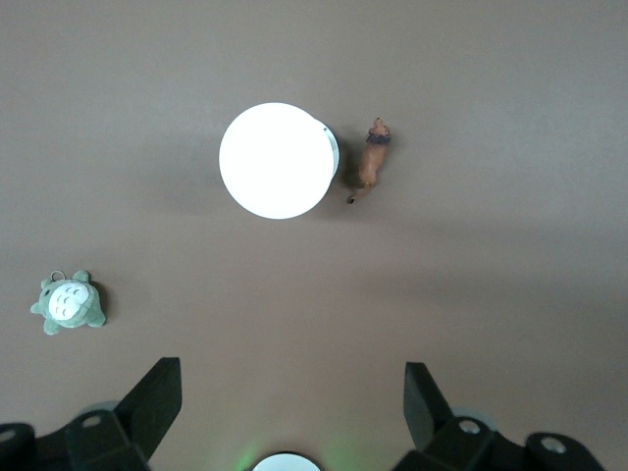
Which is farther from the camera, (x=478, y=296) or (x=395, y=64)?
(x=478, y=296)

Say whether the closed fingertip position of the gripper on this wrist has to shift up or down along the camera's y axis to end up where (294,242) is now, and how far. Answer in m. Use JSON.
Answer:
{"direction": "up", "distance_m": 0.057}

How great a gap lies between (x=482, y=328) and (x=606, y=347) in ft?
0.701

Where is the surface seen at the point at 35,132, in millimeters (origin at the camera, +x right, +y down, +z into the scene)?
(-451, -171, 604)

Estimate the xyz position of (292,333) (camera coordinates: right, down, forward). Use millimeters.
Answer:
(-41, 160, 651)

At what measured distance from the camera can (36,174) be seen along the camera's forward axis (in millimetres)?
616

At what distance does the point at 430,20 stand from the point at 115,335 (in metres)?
0.725

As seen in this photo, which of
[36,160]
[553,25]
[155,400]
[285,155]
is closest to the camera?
[155,400]

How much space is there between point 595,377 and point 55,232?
0.949m

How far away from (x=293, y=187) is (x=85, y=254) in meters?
0.453

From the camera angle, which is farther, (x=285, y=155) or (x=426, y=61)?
(x=426, y=61)

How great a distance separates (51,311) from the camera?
23.27 inches

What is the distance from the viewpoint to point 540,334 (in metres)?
0.636

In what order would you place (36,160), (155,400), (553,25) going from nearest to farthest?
(155,400)
(553,25)
(36,160)

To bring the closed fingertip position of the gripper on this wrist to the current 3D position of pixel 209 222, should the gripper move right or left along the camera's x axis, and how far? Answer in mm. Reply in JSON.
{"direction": "left", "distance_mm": 166}

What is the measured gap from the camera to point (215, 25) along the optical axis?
566 millimetres

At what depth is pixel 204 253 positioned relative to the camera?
0.632m

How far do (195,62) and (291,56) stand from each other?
147 mm

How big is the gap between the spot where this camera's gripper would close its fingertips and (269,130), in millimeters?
273

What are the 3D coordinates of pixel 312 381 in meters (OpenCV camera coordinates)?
(-0.008, 0.248, 0.666)

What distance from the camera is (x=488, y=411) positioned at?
0.665 metres

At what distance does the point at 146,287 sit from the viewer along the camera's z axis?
2.122ft

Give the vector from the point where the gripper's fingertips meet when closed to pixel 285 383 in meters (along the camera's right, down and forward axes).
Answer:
(-0.046, 0.191, 0.505)

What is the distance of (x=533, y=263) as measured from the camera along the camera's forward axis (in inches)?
24.21

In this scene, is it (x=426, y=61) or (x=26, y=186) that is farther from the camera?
(x=26, y=186)

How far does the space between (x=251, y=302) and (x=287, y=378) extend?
0.151 meters

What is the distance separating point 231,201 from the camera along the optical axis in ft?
2.015
